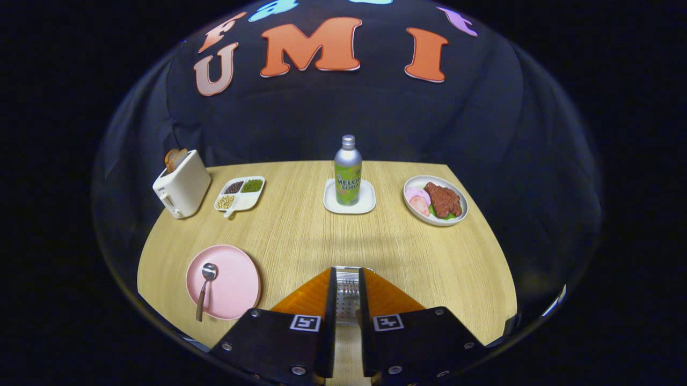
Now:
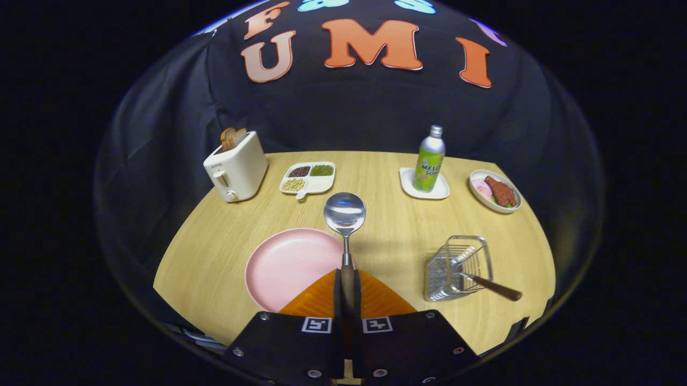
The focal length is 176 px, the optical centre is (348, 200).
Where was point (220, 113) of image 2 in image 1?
[176, 128]
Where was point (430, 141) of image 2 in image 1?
[342, 153]
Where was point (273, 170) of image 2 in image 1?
[215, 185]
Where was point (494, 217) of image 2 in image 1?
[428, 232]
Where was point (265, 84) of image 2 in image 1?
[212, 98]
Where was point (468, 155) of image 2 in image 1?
[416, 158]
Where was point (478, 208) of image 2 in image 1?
[409, 221]
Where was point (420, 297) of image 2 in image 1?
hidden
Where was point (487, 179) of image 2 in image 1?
[428, 186]
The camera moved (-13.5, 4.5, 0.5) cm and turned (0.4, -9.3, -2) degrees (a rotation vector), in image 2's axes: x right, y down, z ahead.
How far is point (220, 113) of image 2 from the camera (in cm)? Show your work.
In image 1: (176, 128)
Lens distortion: too large to triangulate
Depth by eye ≈ 61.3 cm
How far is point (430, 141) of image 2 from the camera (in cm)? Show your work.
In image 1: (342, 153)
Lens distortion: too large to triangulate
Depth by eye ≈ 34.4 cm
